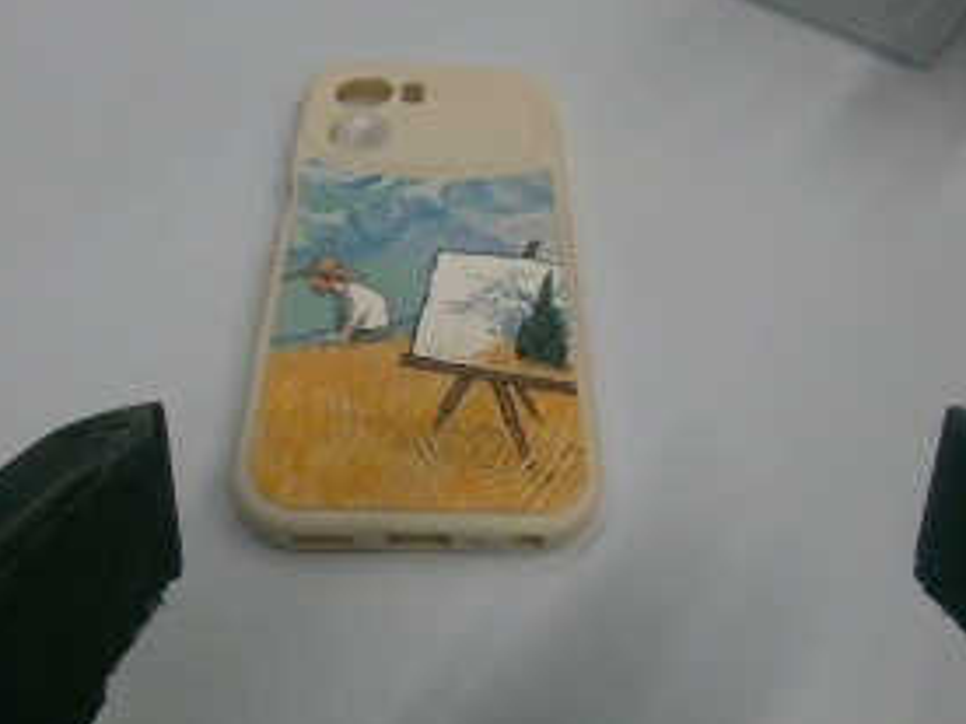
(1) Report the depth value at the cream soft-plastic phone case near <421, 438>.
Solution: ~17.2 cm.
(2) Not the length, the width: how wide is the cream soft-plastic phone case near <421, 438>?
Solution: ~7.9 cm.
